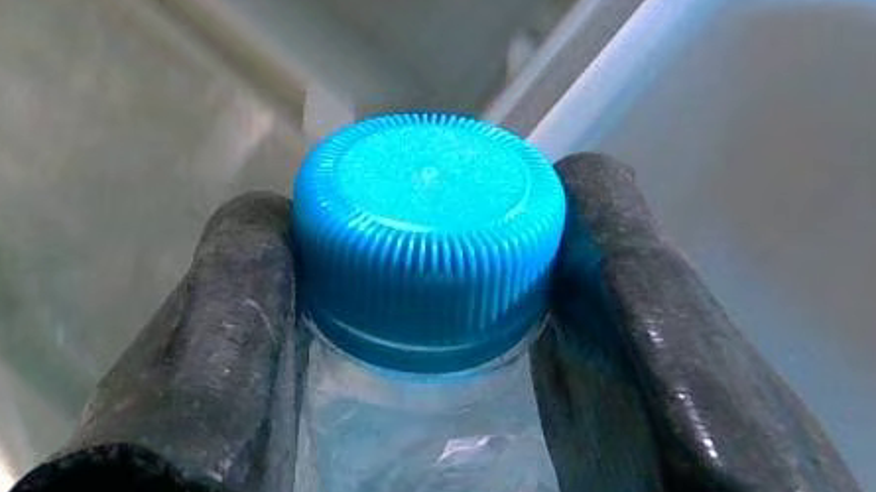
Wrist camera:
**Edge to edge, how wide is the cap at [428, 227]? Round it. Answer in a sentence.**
To grasp the cap at [428, 227], the gripper must open about 3 cm.

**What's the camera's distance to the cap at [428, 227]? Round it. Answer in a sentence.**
From the lens, the cap at [428, 227] is about 8 cm away.

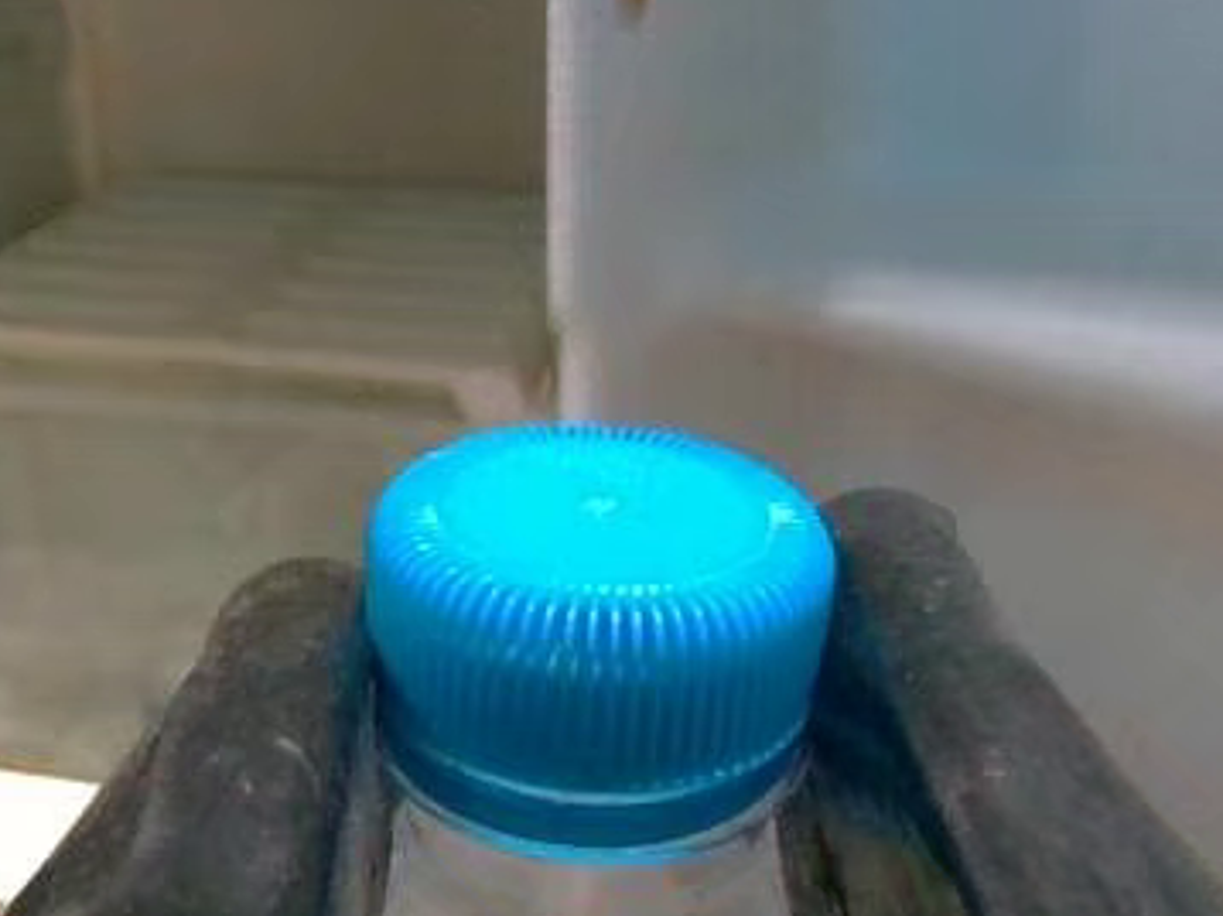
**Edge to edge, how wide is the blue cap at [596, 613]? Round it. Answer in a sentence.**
To grasp the blue cap at [596, 613], the gripper must open about 3 cm.

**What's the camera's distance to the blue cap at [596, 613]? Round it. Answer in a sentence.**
From the lens, the blue cap at [596, 613] is about 7 cm away.

